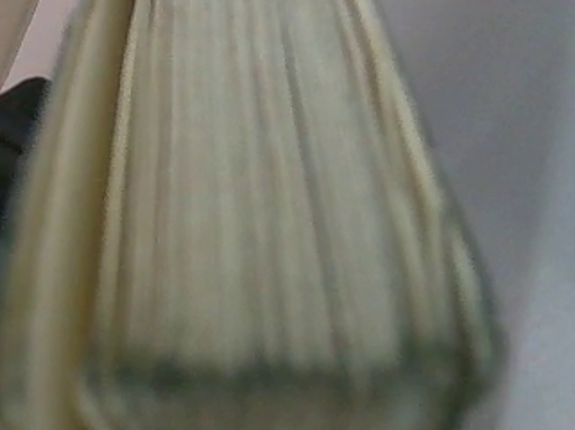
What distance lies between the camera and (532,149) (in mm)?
240

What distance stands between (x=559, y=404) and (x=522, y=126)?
0.293 feet

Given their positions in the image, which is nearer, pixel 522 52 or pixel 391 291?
pixel 391 291

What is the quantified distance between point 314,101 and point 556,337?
198 millimetres

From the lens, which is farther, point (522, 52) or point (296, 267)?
point (522, 52)

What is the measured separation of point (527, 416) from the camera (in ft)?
0.788

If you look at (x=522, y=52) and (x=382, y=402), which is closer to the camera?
(x=382, y=402)

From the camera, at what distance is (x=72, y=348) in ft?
0.163

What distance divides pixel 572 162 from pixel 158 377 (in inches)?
8.25

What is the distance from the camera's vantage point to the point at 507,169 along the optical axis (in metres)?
0.246

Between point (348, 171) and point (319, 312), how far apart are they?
0.013m

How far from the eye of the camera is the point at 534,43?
0.789 ft

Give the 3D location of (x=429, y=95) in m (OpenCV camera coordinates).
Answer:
(0.050, -0.042, 0.267)

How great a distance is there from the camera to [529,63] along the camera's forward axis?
0.241 meters

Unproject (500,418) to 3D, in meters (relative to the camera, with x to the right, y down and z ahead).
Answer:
(0.071, 0.069, 0.247)

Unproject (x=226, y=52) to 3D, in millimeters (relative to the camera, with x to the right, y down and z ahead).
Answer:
(-5, -14, 62)

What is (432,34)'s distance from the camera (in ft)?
0.871

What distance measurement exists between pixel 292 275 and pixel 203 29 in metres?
0.024

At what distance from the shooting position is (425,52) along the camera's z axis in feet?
0.879

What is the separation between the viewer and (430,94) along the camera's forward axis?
0.875ft

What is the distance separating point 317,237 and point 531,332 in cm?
20.3
